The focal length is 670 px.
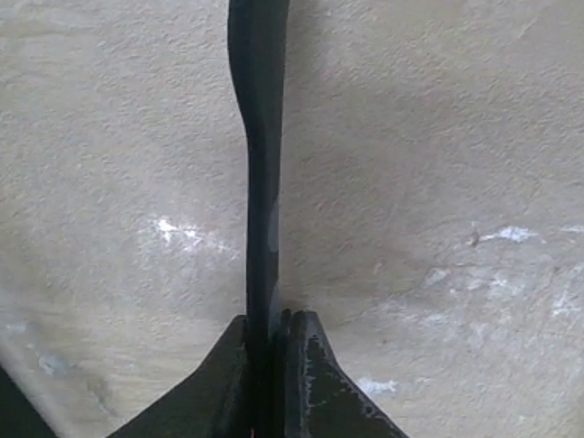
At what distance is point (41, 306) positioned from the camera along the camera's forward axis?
161 millimetres

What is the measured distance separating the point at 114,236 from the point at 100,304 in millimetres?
18

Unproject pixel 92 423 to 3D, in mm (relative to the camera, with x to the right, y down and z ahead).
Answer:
(-51, 52, 172)

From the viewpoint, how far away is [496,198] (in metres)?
0.140

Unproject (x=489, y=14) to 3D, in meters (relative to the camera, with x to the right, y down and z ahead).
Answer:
(0.038, -0.039, 0.127)

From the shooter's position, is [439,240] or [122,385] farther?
[122,385]

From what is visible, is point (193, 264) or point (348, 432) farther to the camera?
point (193, 264)

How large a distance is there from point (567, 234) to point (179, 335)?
0.091 meters

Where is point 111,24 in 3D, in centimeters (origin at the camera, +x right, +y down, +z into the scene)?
(-3.6, -3.9, 13.5)

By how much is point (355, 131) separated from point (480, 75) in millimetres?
27

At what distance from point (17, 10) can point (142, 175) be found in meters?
0.041

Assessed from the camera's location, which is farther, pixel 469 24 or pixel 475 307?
pixel 475 307

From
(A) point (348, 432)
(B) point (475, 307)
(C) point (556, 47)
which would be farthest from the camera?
(B) point (475, 307)

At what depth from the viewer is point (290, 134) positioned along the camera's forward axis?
0.459 feet

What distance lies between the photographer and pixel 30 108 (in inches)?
5.66

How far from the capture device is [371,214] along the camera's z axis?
5.68 inches

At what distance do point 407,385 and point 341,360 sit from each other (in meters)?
0.017

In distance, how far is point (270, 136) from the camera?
13.8cm

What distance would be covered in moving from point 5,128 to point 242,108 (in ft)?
0.172

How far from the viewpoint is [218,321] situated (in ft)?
0.518

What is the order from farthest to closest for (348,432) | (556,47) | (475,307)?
(475,307)
(556,47)
(348,432)

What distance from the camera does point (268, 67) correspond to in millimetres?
132

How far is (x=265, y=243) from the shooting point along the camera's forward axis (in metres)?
0.145
